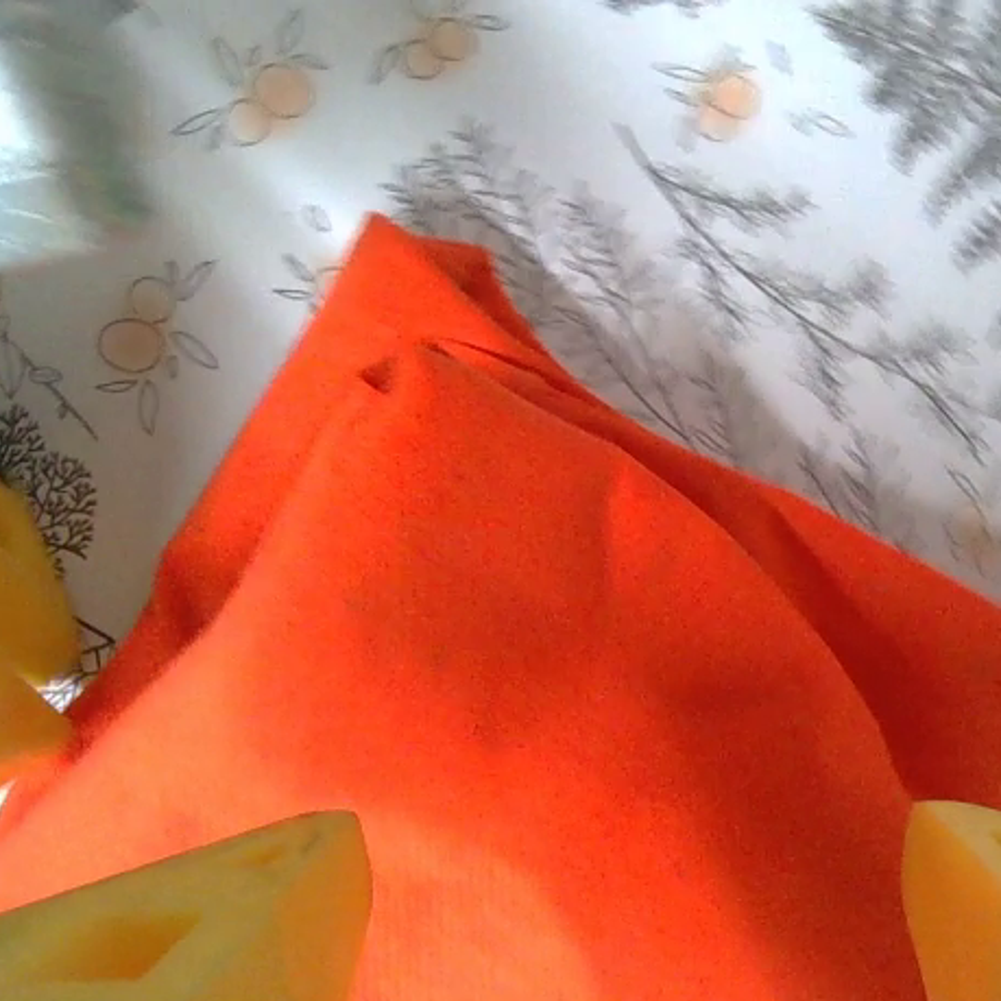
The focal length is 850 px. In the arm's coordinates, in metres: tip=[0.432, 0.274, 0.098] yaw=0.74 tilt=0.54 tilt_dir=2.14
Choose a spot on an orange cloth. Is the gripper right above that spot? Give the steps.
Orange cloth: at (574, 855)
Going straight down, the gripper lands at: (593, 735)
Error right in the picture: about -0.005 m
Error up in the picture: about -0.013 m
Picture right, in the arm's axes = (cos(yaw), sin(yaw)) = (cos(0.74), sin(0.74)) = (0.738, 0.674)
Picture up, in the arm's axes = (-sin(yaw), cos(yaw)) = (-0.674, 0.738)
Move = error right * picture right + error up * picture up = -0.005 * (0.738, 0.674) + (-0.013) * (-0.674, 0.738) = (0.005, -0.013) m
New position = tip + move = (0.432, 0.274) + (0.005, -0.013) = (0.437, 0.261) m
Length of the move = sqrt(0.005^2 + (-0.013)^2) = 0.014 m
Lined up (within 0.02 m)? 0.014 < 0.02, so yes
